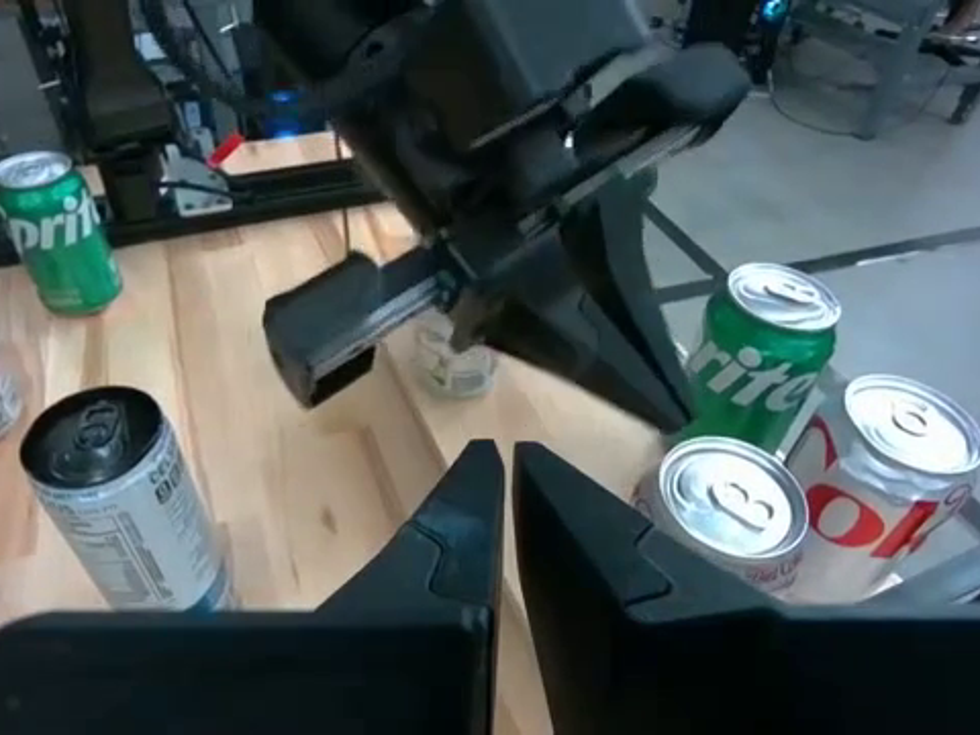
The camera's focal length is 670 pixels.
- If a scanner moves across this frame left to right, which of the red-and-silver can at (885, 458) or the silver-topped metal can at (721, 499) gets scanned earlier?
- the silver-topped metal can
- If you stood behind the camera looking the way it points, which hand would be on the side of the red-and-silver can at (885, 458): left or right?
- right
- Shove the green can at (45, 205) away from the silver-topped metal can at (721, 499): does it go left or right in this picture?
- left
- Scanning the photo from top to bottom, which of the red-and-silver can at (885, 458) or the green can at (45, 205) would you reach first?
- the green can
